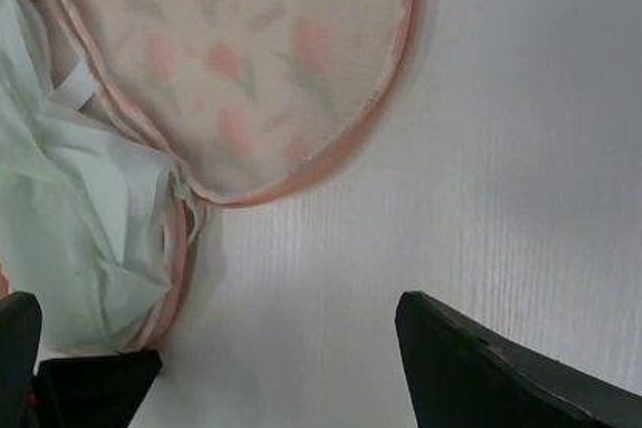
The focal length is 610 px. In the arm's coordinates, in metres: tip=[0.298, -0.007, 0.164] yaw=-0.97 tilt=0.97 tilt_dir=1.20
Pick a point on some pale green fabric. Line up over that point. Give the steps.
Pale green fabric: pixel (47, 201)
Going straight down, the gripper lands at: (440, 236)
Error right in the image ~ -0.233 m
Error up in the image ~ 0.003 m
Image right, in the arm's axes = (cos(yaw), sin(yaw)) = (cos(-0.97), sin(-0.97)) = (0.565, -0.825)
Image up, in the arm's axes = (-sin(yaw), cos(yaw)) = (0.825, 0.565)
Move = error right * image right + error up * image up = -0.233 * (0.565, -0.825) + 0.003 * (0.825, 0.565) = (-0.129, 0.194) m
Goal = tip + move = (0.298, -0.007) + (-0.129, 0.194) = (0.169, 0.187) m
Distance to move = sqrt((-0.129)**2 + 0.194**2) = 0.233 m
Lined up before moving (within 0.02 m)? 0.233 >= 0.02, so no
